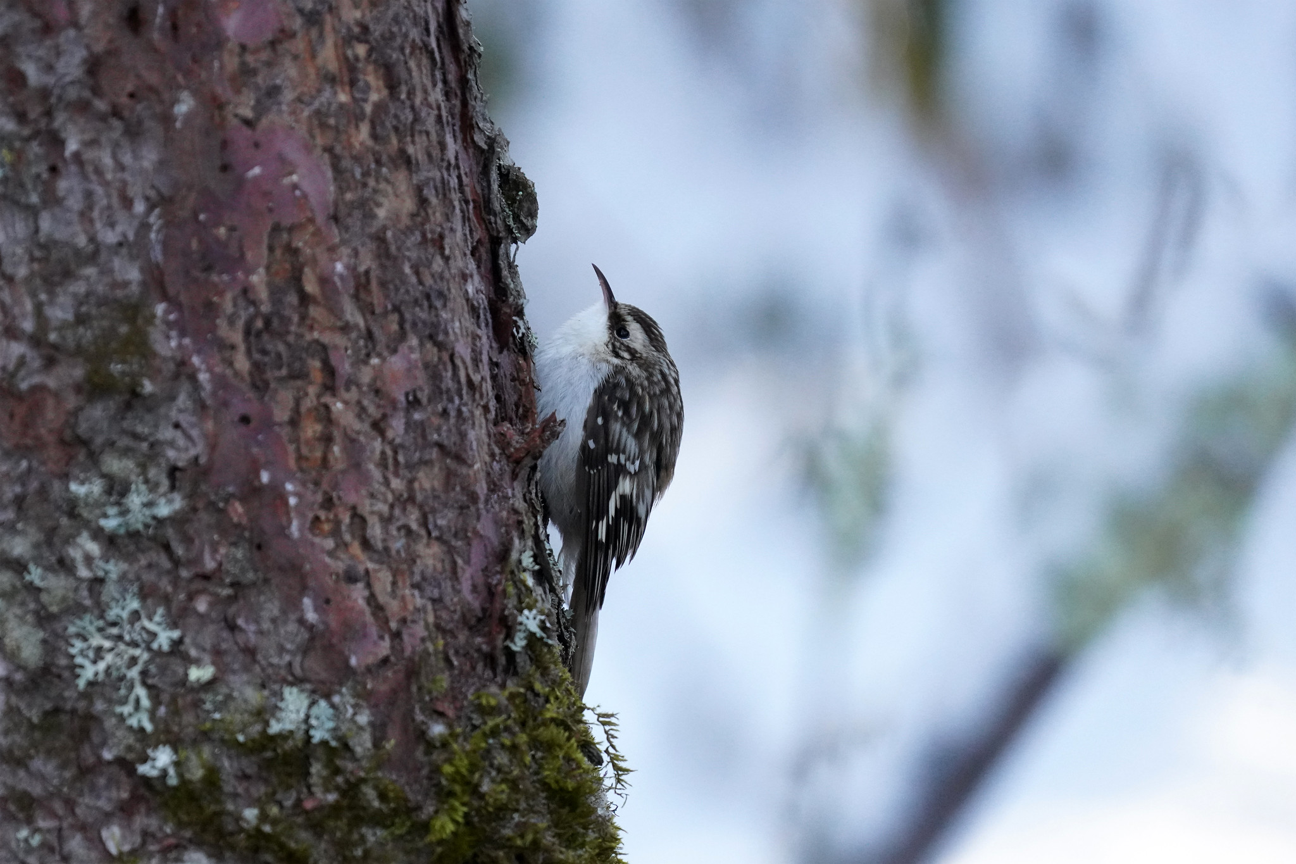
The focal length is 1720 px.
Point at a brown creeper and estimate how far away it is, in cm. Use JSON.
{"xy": [605, 446], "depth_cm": 47.4}
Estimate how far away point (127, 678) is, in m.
0.288
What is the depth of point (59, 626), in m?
0.288
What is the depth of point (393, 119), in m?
0.301
